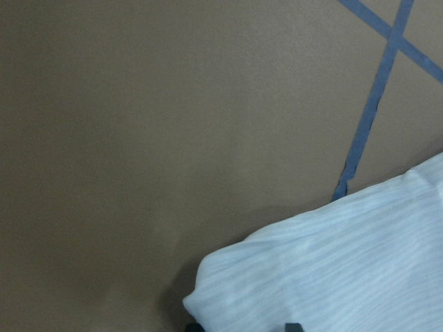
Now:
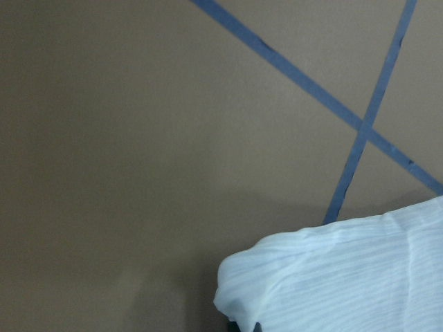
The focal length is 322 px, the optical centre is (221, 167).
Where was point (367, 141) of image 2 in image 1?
[398, 51]
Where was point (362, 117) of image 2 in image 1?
[391, 24]
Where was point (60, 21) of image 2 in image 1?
out of view
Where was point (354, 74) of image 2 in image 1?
out of view
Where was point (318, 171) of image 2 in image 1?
[347, 83]
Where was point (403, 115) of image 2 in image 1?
[435, 24]
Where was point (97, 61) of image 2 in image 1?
out of view
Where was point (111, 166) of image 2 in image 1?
[118, 73]
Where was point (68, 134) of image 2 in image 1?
[68, 37]
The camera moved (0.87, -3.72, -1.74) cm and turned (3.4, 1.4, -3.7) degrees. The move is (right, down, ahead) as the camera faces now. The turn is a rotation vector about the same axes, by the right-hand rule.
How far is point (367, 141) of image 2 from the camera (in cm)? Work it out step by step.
Match in image 1: (398, 51)
Lens distortion: small
Corrected for the turn = (398, 51) rotated by (-3.4, -1.4, 3.7) degrees = (391, 84)
Disparity in y = 84 − 141 = -57 px
Pixels from centre = 84 − 167 = -83 px
Depth = (focal length × move down − pixels from centre × move ahead) ÷ disparity = (322 × (-3.72) − (-83) × (-1.74)) ÷ (-57) = (-1197.84 − 144.42) ÷ (-57) = -1342.26 ÷ (-57) = 23.5 cm
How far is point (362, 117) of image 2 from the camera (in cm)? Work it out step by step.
Match in image 1: (391, 24)
Lens distortion: small
Corrected for the turn = (391, 24) rotated by (-3.4, -1.4, 3.7) degrees = (385, 58)
Disparity in y = 58 − 117 = -59 px
Pixels from centre = 58 − 167 = -109 px
Depth = (focal length × move down − pixels from centre × move ahead) ÷ disparity = (322 × (-3.72) − (-109) × (-1.74)) ÷ (-59) = (-1197.84 − 189.66) ÷ (-59) = -1387.5 ÷ (-59) = 23.5 cm
